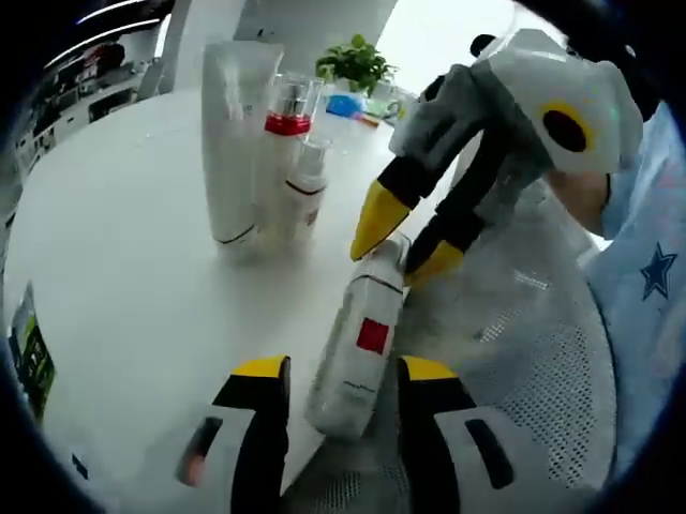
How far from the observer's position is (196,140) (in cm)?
33.2

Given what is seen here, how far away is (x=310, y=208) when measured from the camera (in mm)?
181

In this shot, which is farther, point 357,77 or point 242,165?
point 357,77

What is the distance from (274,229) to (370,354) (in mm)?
151

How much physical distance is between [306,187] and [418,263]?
9.9cm

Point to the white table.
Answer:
(129, 268)

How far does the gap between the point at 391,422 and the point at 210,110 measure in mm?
250

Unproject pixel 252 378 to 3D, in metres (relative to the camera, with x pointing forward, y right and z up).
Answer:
(0.075, -0.037, -0.048)

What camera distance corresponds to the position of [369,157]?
1.546 ft

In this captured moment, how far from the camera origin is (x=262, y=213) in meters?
0.20

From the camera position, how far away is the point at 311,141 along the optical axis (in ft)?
0.48

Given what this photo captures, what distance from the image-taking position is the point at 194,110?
445 millimetres

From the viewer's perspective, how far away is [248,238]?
0.632 ft

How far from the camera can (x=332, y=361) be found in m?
0.10

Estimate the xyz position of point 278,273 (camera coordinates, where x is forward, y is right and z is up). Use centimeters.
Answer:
(21.0, -6.6, -1.5)

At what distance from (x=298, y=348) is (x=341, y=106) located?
2.503 feet

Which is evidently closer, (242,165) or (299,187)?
(242,165)

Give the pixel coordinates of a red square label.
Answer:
[373, 336]

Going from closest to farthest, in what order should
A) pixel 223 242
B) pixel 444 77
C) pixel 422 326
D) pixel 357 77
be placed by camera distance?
pixel 444 77 → pixel 223 242 → pixel 422 326 → pixel 357 77
